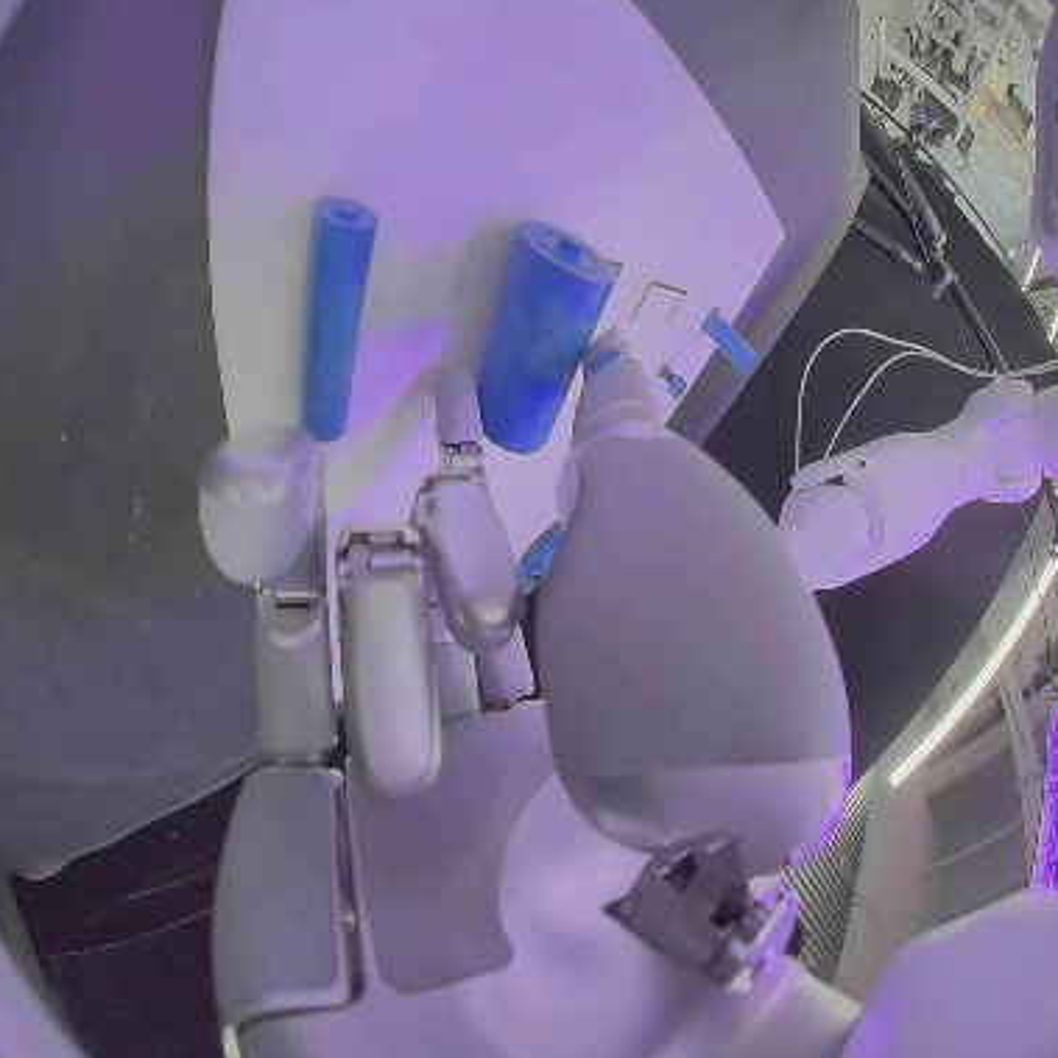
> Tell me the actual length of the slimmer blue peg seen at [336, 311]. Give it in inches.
2.0 inches.
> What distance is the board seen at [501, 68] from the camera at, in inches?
2.8 inches.
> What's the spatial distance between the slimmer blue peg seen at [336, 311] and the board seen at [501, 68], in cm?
6.2 centimeters.
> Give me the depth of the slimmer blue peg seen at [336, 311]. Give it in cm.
7.3 centimeters.
